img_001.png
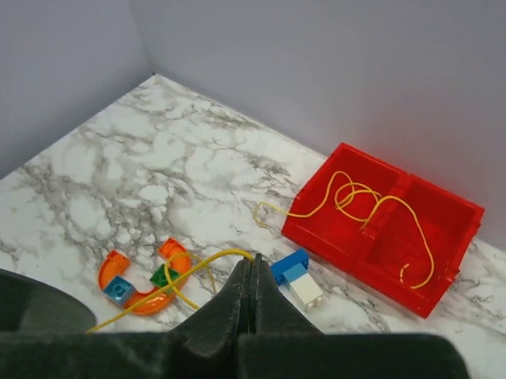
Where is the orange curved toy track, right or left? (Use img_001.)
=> left
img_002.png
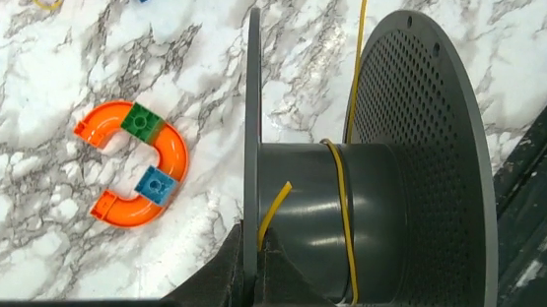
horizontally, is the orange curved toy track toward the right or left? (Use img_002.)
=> left
